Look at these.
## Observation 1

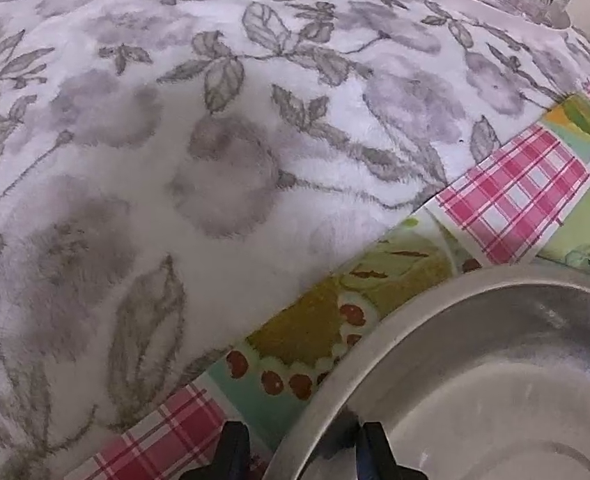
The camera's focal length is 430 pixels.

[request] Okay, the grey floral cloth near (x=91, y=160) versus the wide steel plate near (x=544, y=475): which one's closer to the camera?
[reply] The wide steel plate.
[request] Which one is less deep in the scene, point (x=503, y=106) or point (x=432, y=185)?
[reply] Point (x=432, y=185).
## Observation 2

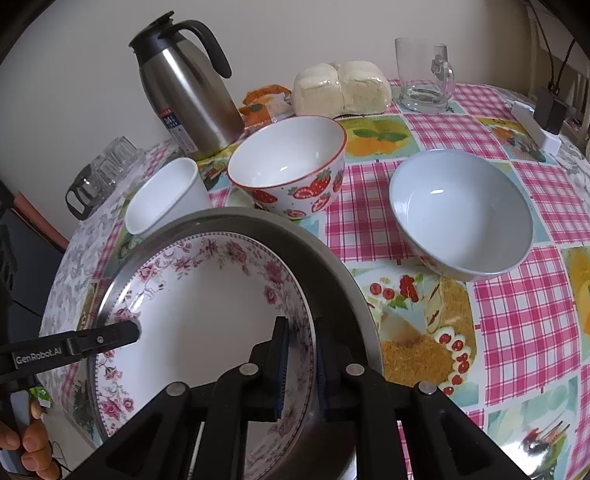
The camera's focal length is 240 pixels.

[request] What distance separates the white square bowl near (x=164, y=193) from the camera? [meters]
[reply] ~0.290 m.
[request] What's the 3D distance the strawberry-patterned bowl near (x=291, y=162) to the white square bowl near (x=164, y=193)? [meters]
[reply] ~0.180 m.
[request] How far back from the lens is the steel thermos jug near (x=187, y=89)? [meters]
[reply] ~0.287 m.
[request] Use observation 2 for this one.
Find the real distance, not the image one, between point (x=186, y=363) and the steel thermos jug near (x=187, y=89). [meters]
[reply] ~0.365 m.
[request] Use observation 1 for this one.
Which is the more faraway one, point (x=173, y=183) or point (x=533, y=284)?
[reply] Point (x=173, y=183).
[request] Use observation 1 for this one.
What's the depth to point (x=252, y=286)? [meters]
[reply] ~0.149 m.
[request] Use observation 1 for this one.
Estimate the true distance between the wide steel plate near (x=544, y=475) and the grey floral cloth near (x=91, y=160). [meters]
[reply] ~0.226 m.
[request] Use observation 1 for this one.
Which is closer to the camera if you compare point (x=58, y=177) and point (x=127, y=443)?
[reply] Point (x=127, y=443).
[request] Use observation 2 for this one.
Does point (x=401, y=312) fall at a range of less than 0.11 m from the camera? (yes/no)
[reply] No.
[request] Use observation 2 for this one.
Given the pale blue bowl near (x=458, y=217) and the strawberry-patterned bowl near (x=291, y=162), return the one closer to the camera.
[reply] The pale blue bowl.
